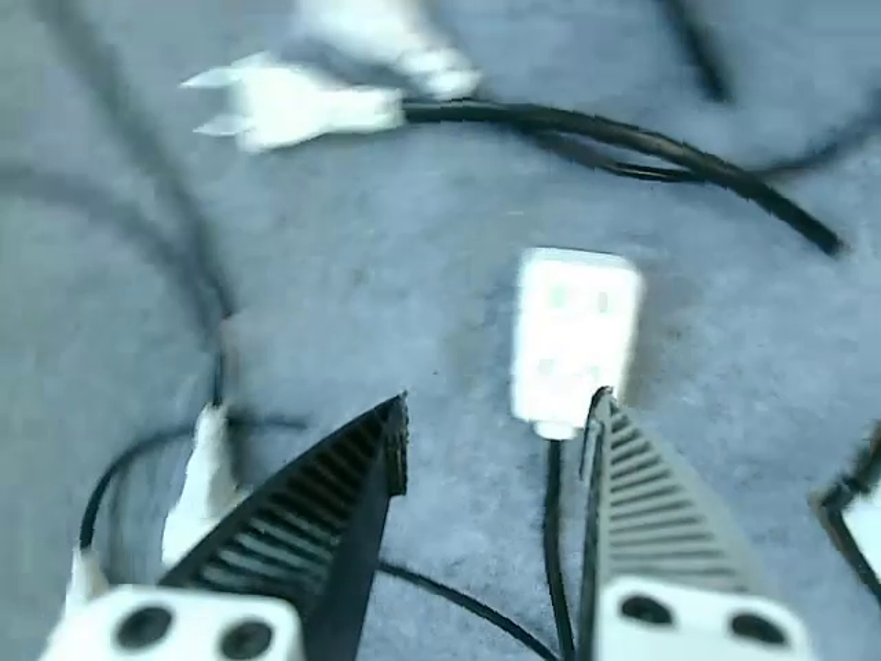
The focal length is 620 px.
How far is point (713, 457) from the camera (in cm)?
20.0
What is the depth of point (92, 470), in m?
0.24
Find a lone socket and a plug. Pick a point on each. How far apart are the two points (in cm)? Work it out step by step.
Lone socket: pixel (577, 335), depth ~ 17.0 cm
Plug: pixel (282, 103), depth ~ 16.3 cm
Gap across the image ~ 9.9 cm
Depth gap = 17.0 - 16.3 = 0.7 cm
Distance = sqrt(gap across the image**2 + depth gap**2) = sqrt(9.9**2 + 0.7**2) = 9.9 cm
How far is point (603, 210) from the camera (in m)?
0.17
